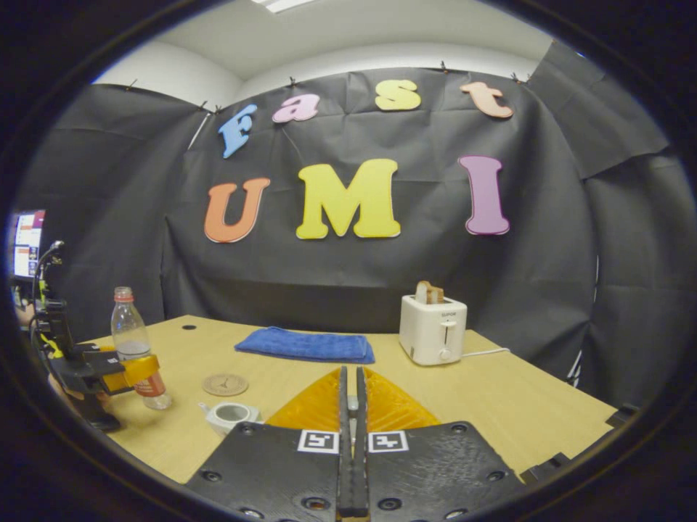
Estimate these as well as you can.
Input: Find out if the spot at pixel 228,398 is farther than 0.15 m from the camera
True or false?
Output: true
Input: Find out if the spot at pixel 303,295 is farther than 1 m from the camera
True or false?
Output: false
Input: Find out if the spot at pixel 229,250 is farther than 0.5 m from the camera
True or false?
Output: true
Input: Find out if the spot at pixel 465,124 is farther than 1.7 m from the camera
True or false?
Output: false
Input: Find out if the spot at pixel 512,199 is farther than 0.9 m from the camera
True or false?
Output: false
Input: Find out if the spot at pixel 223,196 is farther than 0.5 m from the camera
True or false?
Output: true
